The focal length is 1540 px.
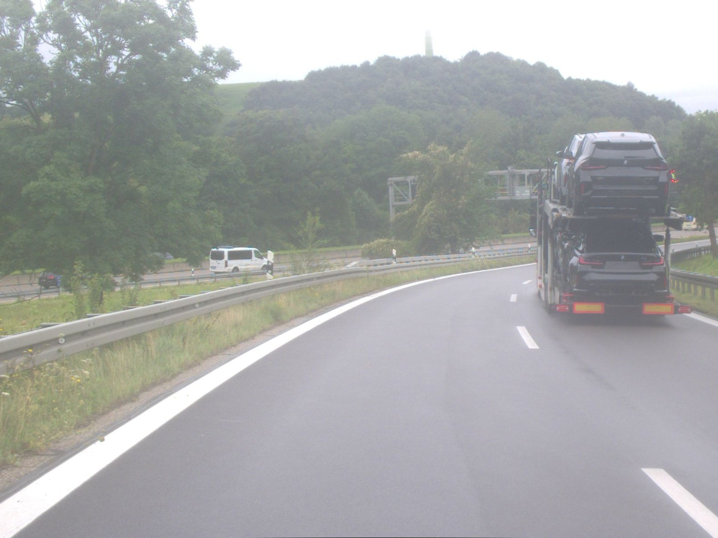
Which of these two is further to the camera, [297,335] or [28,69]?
[28,69]

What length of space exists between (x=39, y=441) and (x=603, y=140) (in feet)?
60.6

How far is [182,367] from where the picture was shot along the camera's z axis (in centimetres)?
1719

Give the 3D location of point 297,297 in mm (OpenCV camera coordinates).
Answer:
(-1261, 569, 31597)

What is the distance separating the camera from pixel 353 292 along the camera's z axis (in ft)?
133

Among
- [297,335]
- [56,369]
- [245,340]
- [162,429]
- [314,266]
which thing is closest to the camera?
[162,429]

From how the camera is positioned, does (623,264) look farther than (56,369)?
Yes

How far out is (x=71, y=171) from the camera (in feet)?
162

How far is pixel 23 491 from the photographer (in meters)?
9.50

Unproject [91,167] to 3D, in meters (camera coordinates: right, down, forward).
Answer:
(-8.68, -3.29, 50.06)

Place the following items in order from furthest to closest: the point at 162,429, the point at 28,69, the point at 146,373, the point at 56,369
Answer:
the point at 28,69 → the point at 146,373 → the point at 56,369 → the point at 162,429

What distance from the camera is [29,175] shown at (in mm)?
52035

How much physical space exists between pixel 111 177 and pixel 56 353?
130ft

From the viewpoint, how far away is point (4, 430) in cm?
1105

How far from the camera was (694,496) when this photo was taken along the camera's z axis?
959 centimetres

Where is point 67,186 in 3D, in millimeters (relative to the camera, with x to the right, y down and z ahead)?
(-9172, -2592, 48477)

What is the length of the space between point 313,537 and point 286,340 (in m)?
15.6

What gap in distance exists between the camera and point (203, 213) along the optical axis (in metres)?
55.9

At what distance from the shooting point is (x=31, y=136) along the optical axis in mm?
54557

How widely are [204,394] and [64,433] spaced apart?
388 centimetres

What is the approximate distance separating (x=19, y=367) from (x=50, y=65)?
38.6 metres

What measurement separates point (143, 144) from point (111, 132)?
2.00 m

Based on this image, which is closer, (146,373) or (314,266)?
(146,373)
